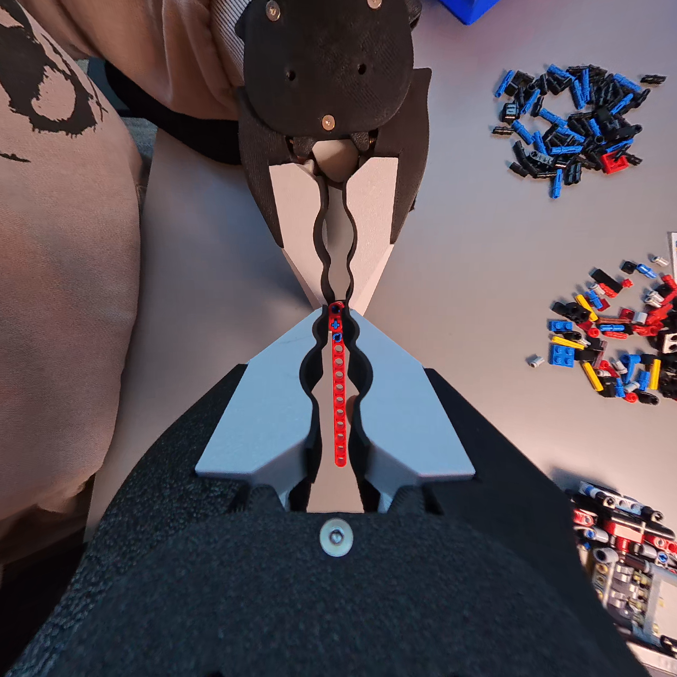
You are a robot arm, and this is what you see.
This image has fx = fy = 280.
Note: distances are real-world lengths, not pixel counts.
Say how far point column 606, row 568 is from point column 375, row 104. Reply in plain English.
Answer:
Straight-line distance, point column 606, row 568 to point column 375, row 104: 0.296 meters.
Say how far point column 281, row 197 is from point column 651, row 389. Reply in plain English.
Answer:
Straight-line distance, point column 281, row 197 to point column 651, row 389: 0.304 meters.
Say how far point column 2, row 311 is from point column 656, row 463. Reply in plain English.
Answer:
Straight-line distance, point column 2, row 311 to point column 656, row 463: 0.453 meters.
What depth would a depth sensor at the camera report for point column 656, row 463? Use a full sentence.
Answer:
Point column 656, row 463 appears at a camera distance of 0.219 meters.
